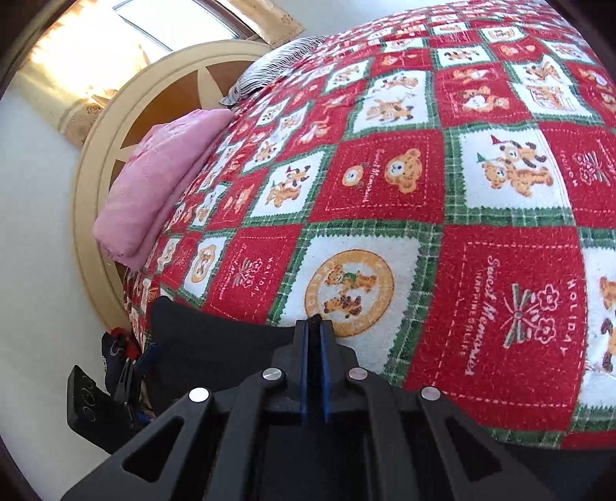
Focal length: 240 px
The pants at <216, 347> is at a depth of 15 centimetres.
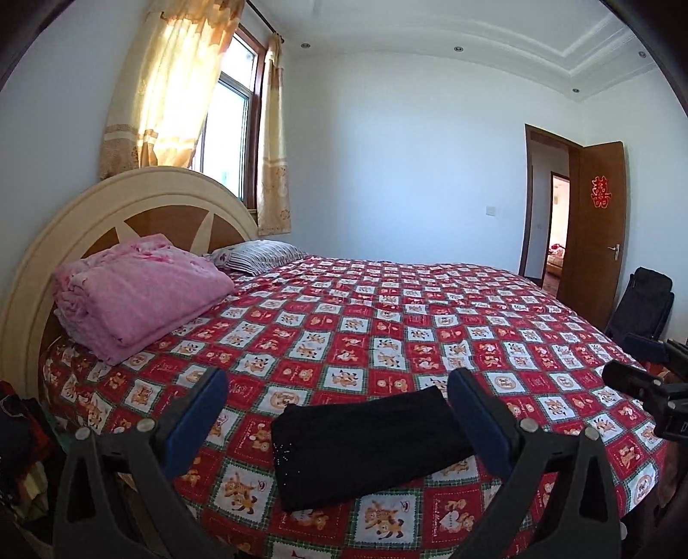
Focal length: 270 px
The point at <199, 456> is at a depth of 30 centimetres.
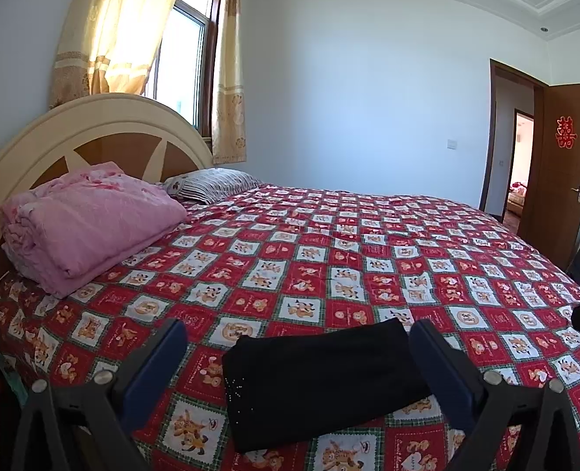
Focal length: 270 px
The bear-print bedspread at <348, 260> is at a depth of 71 centimetres.
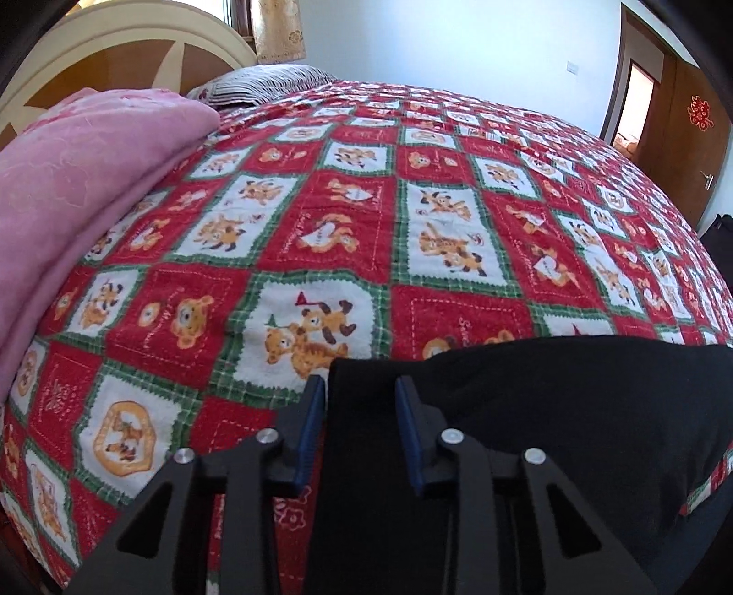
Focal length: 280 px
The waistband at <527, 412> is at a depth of 11 centimetres.
